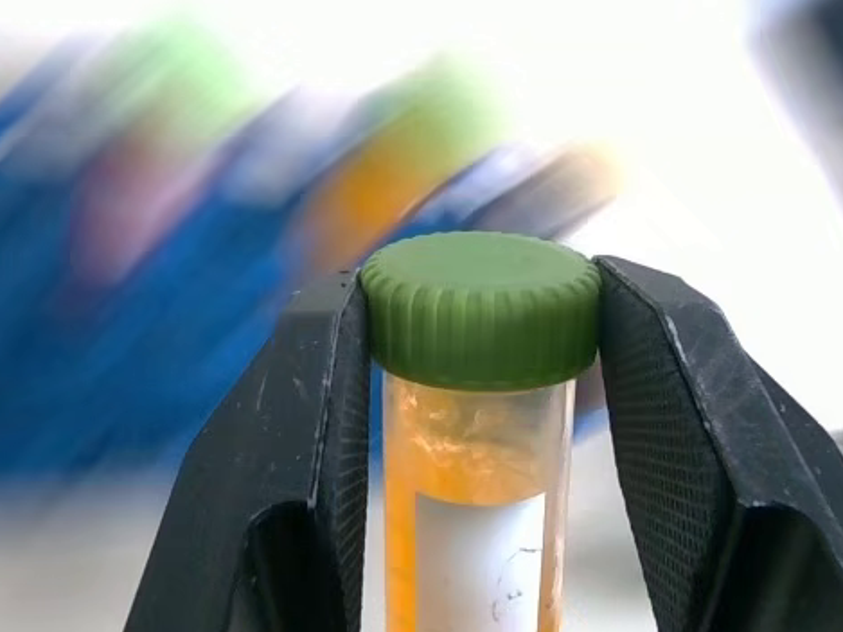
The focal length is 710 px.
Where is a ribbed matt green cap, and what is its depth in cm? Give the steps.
Position in the image: (477, 311)
Endpoints: (369, 311), (597, 311)
Size in pixels = 597 - 369 = 228 px
Real size ≈ 2.9 cm
Distance = focal length * real size / size in pixels = 710 * 2.9 / 228 = 9.0 cm
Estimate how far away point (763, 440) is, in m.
0.061
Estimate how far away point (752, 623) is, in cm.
6.1
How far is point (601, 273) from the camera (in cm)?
9.4
